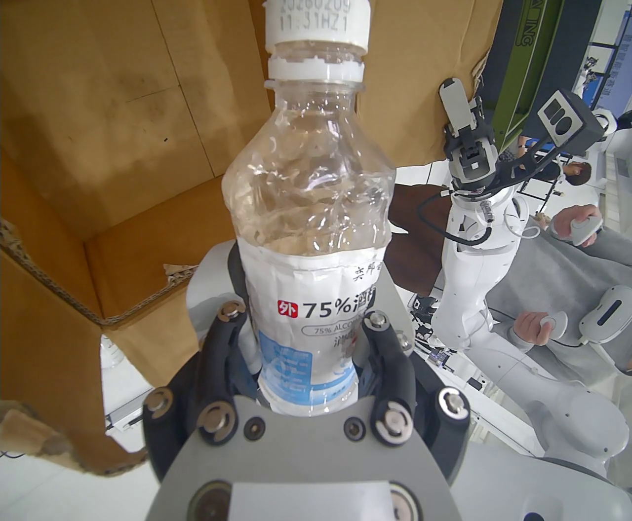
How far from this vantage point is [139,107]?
0.237 meters

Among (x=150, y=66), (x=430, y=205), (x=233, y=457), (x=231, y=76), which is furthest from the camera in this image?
(x=430, y=205)

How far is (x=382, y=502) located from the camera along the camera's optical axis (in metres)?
0.043

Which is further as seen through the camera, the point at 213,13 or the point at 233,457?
the point at 213,13

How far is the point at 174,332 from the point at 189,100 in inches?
10.28

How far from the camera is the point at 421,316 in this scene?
16.242ft

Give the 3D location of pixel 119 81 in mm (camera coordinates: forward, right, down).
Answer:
(216, -187, -180)

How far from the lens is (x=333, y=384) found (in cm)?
11.7

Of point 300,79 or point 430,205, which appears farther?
point 430,205

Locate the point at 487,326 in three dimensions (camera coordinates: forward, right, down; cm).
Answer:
(50.9, 40.2, 14.3)

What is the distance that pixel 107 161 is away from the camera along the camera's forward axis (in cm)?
23.4

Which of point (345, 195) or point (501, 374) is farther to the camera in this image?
point (501, 374)

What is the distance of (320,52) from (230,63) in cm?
29.3

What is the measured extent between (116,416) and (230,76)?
1503 mm

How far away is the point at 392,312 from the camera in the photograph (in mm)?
102

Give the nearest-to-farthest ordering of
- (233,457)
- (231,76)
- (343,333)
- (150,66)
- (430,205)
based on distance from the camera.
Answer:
(233,457) → (343,333) → (150,66) → (231,76) → (430,205)

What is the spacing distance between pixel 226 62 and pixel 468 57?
26.5cm

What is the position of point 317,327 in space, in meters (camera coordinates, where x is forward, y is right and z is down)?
(0.093, 0.004, 0.026)

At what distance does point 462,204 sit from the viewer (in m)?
0.342

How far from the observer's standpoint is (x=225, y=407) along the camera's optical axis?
0.197ft

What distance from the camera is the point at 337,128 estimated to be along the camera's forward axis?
0.077 metres

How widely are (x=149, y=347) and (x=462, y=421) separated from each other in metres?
0.195

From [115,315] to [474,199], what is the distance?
16.64 inches
